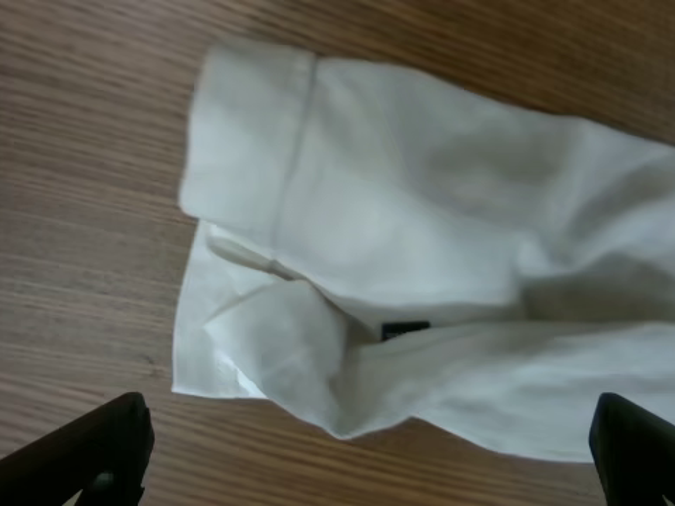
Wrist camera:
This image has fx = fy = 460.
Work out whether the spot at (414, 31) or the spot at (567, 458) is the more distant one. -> spot at (567, 458)
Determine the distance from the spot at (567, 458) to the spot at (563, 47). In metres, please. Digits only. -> 0.177
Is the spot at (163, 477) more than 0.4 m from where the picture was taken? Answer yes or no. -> No.
